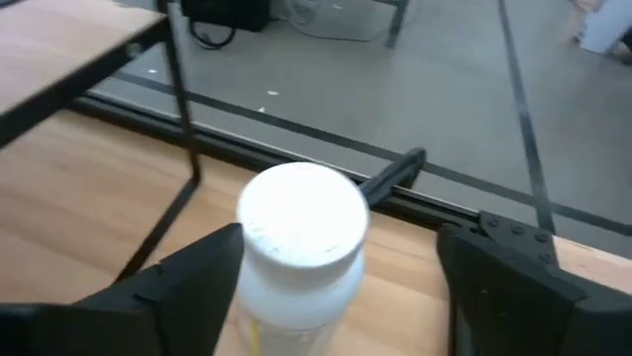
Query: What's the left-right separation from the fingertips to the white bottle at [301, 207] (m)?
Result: 0.016 meters to the left
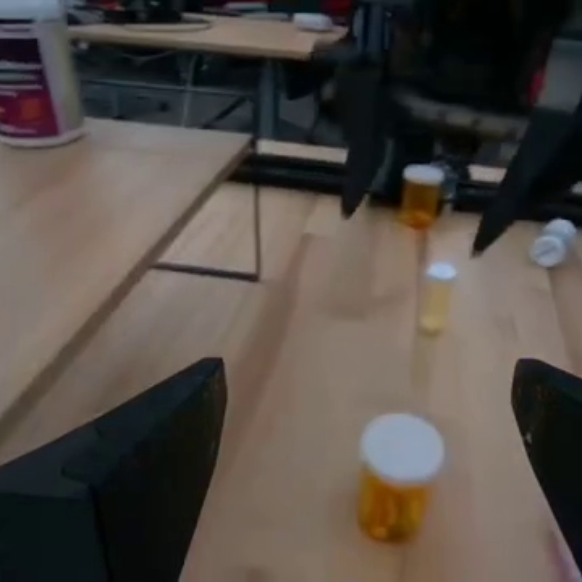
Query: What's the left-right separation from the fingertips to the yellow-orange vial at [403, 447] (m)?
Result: 0.029 meters to the right
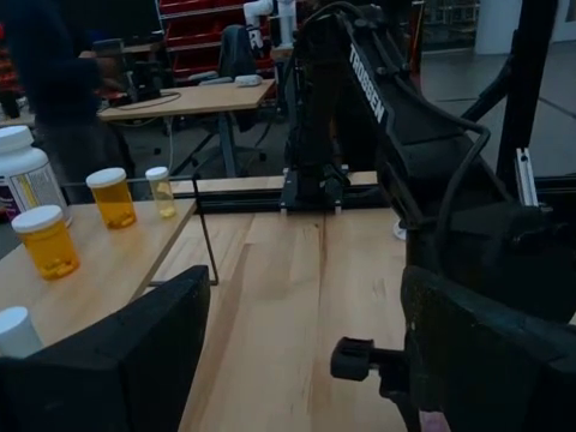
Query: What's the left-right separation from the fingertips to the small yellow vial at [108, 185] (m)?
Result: 0.212 meters to the left
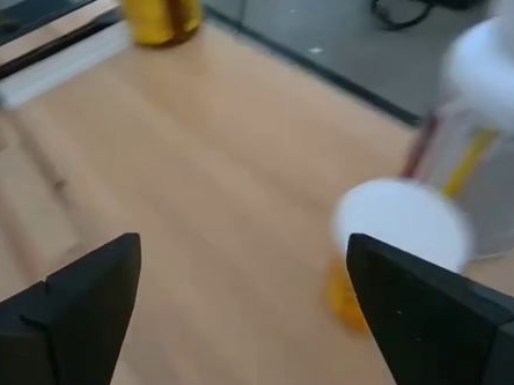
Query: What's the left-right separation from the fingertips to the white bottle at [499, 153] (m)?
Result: 0.096 meters to the right
